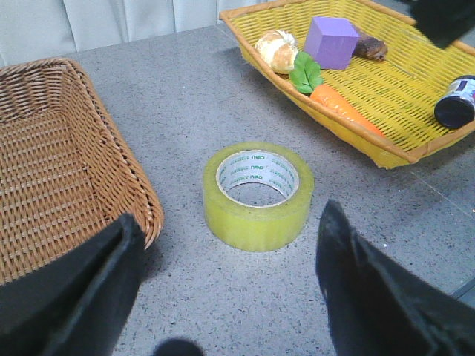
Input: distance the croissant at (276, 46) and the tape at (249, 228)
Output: Around 32.5 cm.
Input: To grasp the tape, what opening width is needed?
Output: Around 10.1 cm.
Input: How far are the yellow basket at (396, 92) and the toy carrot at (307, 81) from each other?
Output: Around 15.1 cm.
